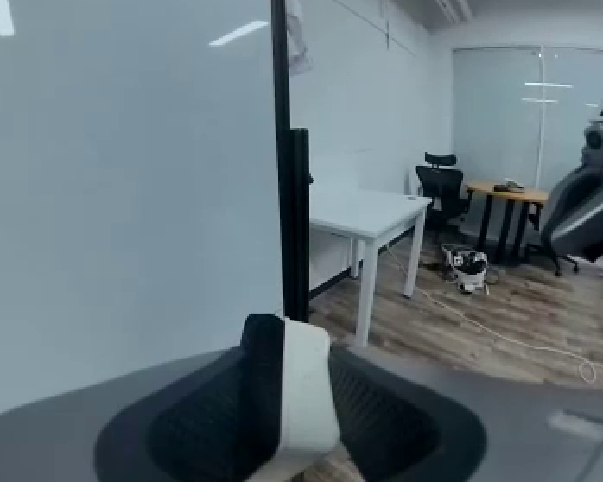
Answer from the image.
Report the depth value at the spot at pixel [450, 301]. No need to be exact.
1.93 metres
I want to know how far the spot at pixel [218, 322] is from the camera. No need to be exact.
0.27 metres
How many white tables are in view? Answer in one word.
One
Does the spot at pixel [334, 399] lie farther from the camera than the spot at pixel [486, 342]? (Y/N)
N
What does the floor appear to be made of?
Wood or wood-look planks
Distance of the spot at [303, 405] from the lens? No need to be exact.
0.10 metres
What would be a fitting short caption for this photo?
Office room seen past a gripper
